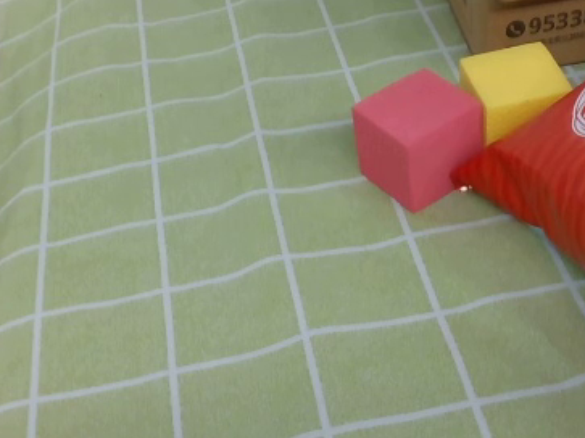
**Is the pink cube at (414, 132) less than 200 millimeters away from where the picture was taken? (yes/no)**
No

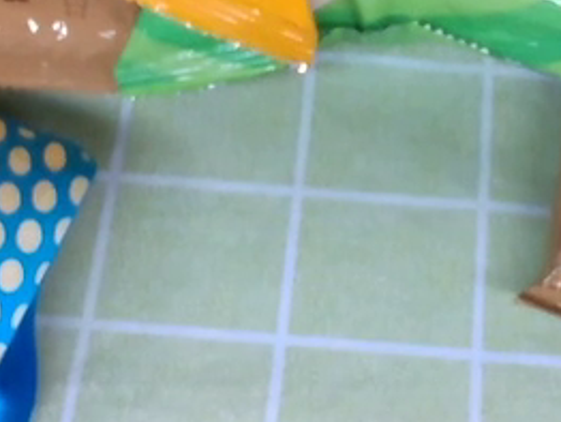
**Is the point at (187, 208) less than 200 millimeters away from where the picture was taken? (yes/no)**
No

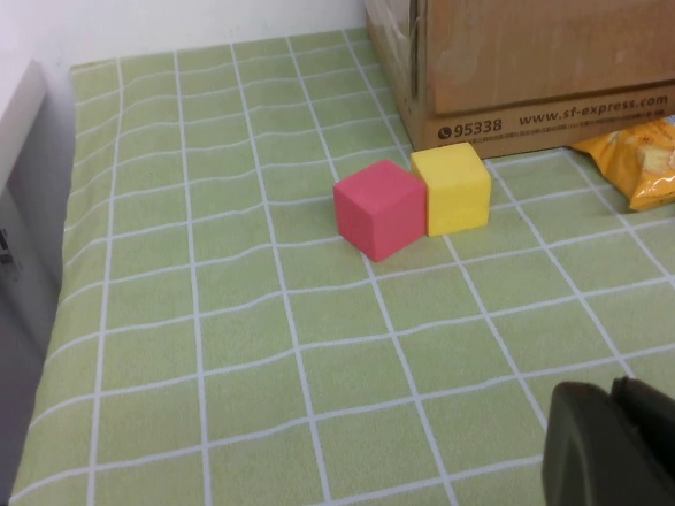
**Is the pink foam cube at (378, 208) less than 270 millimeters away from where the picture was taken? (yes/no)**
No

